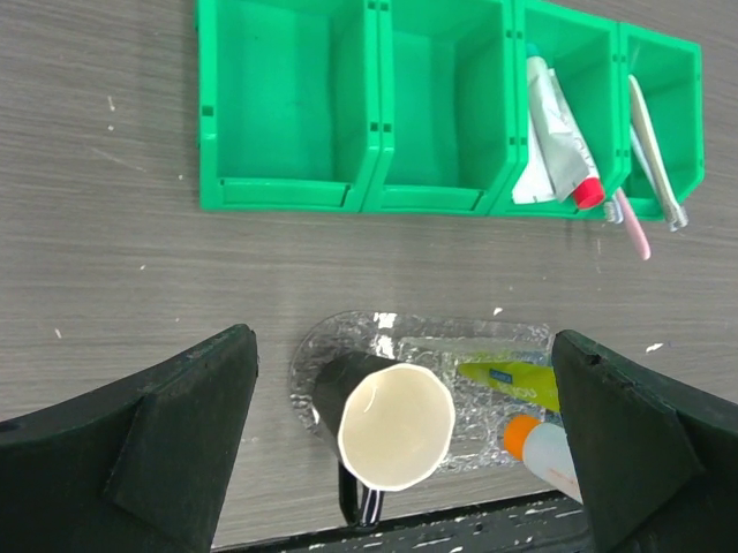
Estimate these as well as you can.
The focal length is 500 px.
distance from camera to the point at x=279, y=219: 42 centimetres
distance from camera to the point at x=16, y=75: 35 centimetres
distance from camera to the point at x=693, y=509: 7 centimetres
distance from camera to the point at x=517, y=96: 40 centimetres
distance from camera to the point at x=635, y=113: 53 centimetres
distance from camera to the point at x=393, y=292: 45 centimetres
